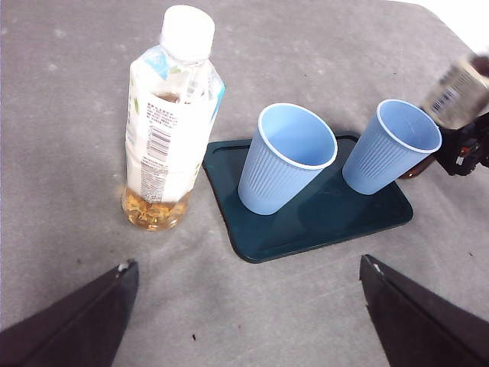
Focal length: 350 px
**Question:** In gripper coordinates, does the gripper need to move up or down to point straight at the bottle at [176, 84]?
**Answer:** To aim directly at the bottle at [176, 84], the end effector must shift, in its own frame, up.

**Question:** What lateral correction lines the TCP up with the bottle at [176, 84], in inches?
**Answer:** To be in line with the bottle at [176, 84], the fingertips should slide 1.9 in left.

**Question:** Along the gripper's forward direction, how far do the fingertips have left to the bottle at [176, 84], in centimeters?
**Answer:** Depth-wise, along the approach, the bottle at [176, 84] lies in front of the fingers by 12.7 cm.

